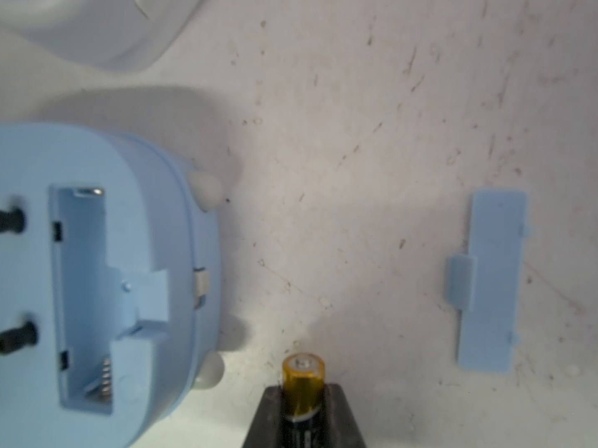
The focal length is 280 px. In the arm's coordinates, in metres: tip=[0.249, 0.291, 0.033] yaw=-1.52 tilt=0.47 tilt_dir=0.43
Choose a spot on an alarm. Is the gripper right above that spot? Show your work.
Alarm: pixel (58, 279)
Going straight down, the gripper lands at: (302, 400)
Offset right in the image ≈ -0.063 m
Offset up in the image ≈ 0.041 m
Image right, in the arm's axes = (cos(yaw), sin(yaw)) = (cos(-1.52), sin(-1.52)) = (0.051, -0.999)
Image up, in the arm's axes = (-sin(yaw), cos(yaw)) = (0.999, 0.051)
Move = offset right × image right + offset up × image up = -0.063 × (0.051, -0.999) + 0.041 × (0.999, 0.051) = (0.038, 0.065) m
New position = tip + move = (0.249, 0.291) + (0.038, 0.065) = (0.287, 0.356) m
Length of the move = √(0.038² + 0.065²) = 0.075 m
Lined up (within 0.02 m)? 0.075 ≥ 0.02, so no
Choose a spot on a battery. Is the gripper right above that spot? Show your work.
Battery: pixel (302, 373)
Going straight down, the gripper lands at: (302, 400)
Offset right in the image ≈ 0.002 m
Offset up in the image ≈ 0.013 m
Image right, in the arm's axes = (cos(yaw), sin(yaw)) = (cos(-1.52), sin(-1.52)) = (0.051, -0.999)
Image up, in the arm's axes = (-sin(yaw), cos(yaw)) = (0.999, 0.051)
Move = offset right × image right + offset up × image up = 0.002 × (0.051, -0.999) + 0.013 × (0.999, 0.051) = (0.013, -0.001) m
New position = tip + move = (0.249, 0.291) + (0.013, -0.001) = (0.262, 0.290) m
Length of the move = √(0.013² + (-0.001)²) = 0.013 m
Lined up (within 0.02 m)? 0.013 < 0.02, so yes
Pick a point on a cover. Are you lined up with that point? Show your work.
Cover: pixel (487, 284)
Going straight down, the gripper lands at: (302, 400)
Offset right in the image ≈ 0.061 m
Offset up in the image ≈ 0.038 m
Image right, in the arm's axes = (cos(yaw), sin(yaw)) = (cos(-1.52), sin(-1.52)) = (0.051, -0.999)
Image up, in the arm's axes = (-sin(yaw), cos(yaw)) = (0.999, 0.051)
Move = offset right × image right + offset up × image up = 0.061 × (0.051, -0.999) + 0.038 × (0.999, 0.051) = (0.041, -0.059) m
New position = tip + move = (0.249, 0.291) + (0.041, -0.059) = (0.290, 0.232) m
Length of the move = √(0.041² + (-0.059)²) = 0.072 m
Lined up (within 0.02 m)? 0.072 ≥ 0.02, so no
